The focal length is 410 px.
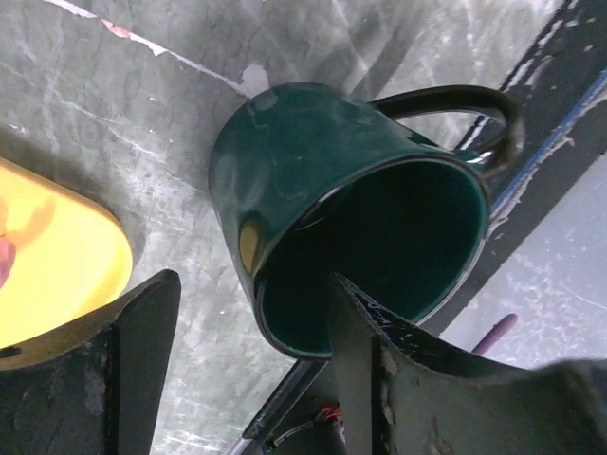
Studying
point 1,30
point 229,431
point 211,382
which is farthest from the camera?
point 229,431

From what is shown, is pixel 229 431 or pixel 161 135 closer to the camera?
pixel 161 135

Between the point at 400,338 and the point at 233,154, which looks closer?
the point at 400,338

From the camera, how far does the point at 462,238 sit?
0.159 metres

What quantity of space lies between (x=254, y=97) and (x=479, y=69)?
0.122 m

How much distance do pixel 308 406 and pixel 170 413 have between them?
0.367ft

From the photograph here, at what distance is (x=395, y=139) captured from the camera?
12.7 cm

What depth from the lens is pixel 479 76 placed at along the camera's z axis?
22.2 centimetres

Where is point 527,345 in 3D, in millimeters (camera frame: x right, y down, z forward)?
(236, 125, 451)

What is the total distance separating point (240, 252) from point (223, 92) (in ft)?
0.247

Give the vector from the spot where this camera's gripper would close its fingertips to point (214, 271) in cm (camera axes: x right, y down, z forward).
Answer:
(-3.0, 0.6, 7.6)

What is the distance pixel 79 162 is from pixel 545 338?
0.483m

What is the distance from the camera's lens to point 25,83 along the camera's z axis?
13.8cm

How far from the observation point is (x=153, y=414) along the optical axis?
113mm

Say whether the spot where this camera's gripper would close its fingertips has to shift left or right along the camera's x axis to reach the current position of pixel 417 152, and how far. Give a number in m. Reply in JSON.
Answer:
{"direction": "right", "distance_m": 0.051}

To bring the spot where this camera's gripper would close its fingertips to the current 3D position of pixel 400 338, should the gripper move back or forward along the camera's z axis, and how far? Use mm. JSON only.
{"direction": "back", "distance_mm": 61}

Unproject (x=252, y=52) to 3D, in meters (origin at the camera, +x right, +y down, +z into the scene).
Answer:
(-0.021, -0.071, 0.166)

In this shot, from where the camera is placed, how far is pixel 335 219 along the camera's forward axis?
21.3 centimetres

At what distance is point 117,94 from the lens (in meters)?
0.153

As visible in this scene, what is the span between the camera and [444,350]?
3.21 inches

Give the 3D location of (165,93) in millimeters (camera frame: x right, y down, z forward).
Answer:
(-55, -54, 160)

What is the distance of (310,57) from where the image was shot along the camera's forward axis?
17.7 cm

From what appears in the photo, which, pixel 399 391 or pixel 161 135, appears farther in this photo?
pixel 161 135

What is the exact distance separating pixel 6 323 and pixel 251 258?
0.148m

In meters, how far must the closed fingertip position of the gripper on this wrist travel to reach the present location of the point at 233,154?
0.049

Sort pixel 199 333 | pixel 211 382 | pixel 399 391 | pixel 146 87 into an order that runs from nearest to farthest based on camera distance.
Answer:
1. pixel 399 391
2. pixel 146 87
3. pixel 199 333
4. pixel 211 382

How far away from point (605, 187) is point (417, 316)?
0.818 ft
